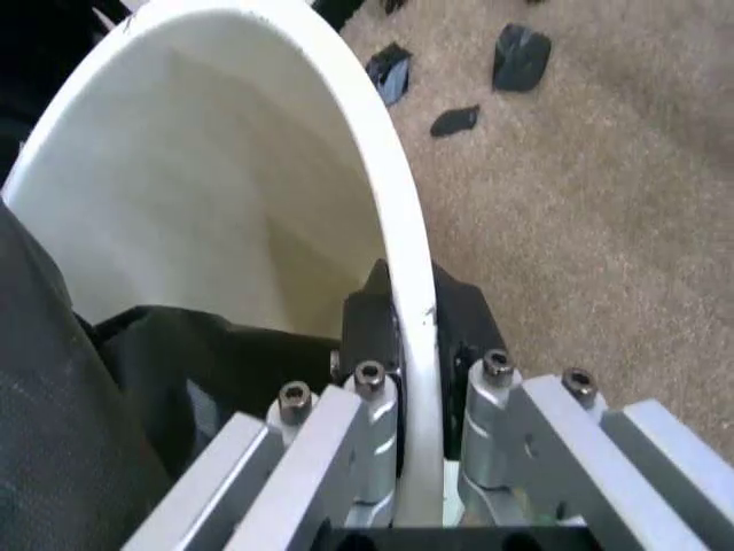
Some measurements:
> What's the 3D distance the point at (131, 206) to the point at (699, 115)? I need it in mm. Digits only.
451
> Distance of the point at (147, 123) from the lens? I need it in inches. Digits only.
7.1
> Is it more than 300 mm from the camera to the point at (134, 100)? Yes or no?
no
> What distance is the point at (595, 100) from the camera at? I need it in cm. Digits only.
37.0
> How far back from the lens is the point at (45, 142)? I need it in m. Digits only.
0.168
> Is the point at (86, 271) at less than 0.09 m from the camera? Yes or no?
no
